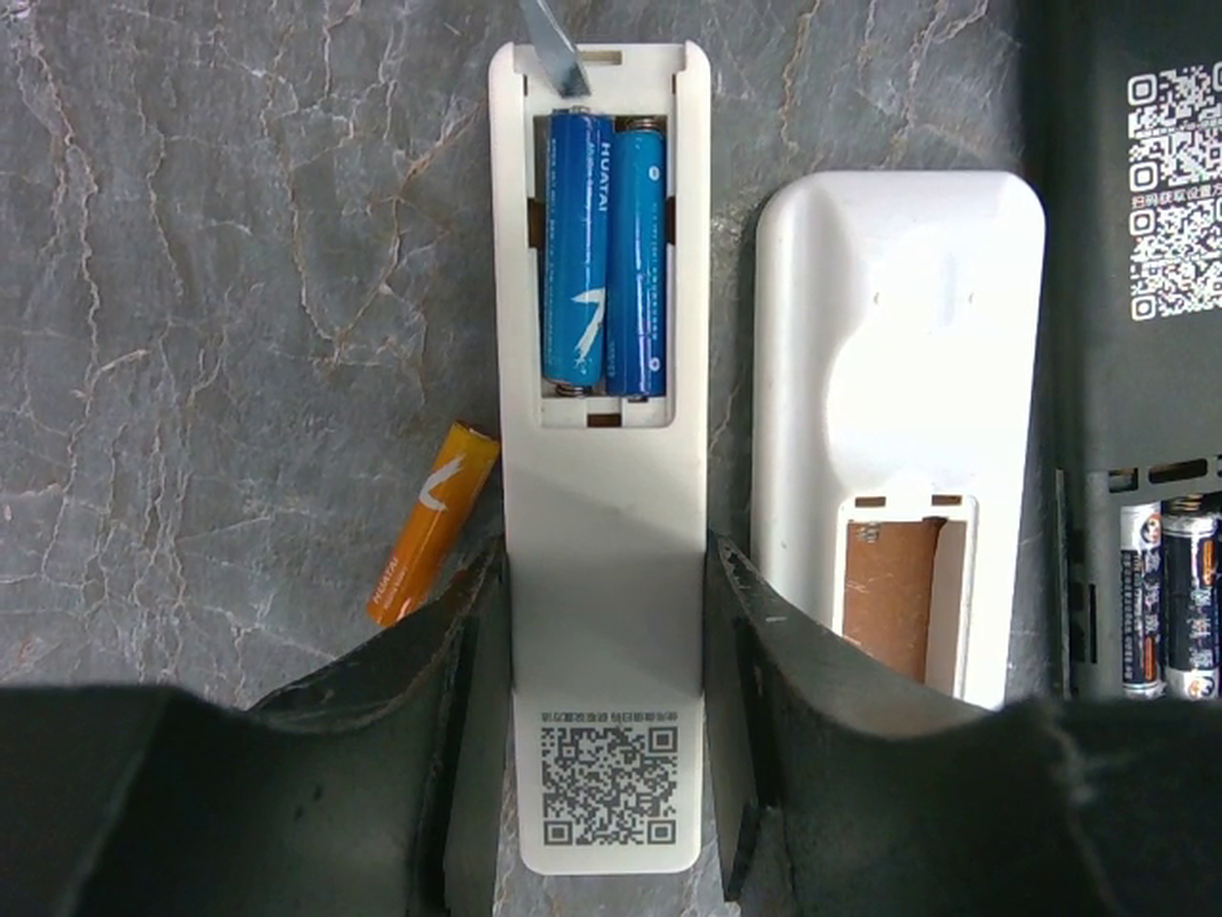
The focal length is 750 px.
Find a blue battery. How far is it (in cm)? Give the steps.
Position in the image: (579, 144)
Opposite edges: (569, 394), (582, 112)
Apparent size = √((582 - 569)² + (394 - 112)²) = 282 px
True size ≈ 4.4 cm
Distance from the camera = focal length × true size / apparent size = 750 × 4.4 / 282 = 11.7 cm
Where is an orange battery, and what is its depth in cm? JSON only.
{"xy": [464, 463], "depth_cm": 13.9}
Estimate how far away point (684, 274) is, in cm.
12.1
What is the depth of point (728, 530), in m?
0.151
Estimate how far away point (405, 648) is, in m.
0.092
